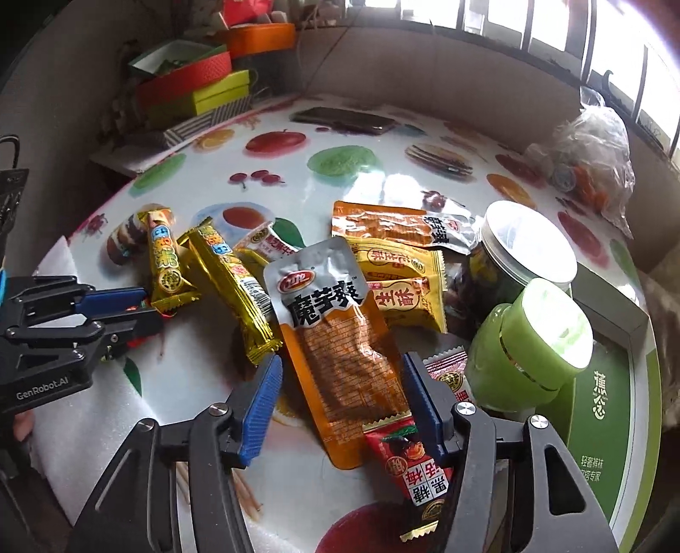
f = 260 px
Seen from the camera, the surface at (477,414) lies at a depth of 6.9 cm.
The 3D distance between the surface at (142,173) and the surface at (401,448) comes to 45.9 cm.
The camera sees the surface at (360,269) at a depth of 14.4 cm.
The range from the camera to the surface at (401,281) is 14.7 cm.
